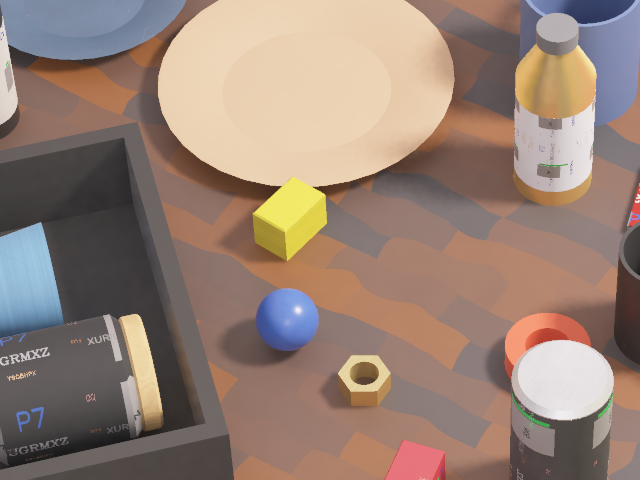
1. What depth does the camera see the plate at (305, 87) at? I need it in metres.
Close to 2.08 meters.
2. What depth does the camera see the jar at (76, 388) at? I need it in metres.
Close to 1.79 meters.
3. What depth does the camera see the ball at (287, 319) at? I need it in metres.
Close to 1.87 meters.
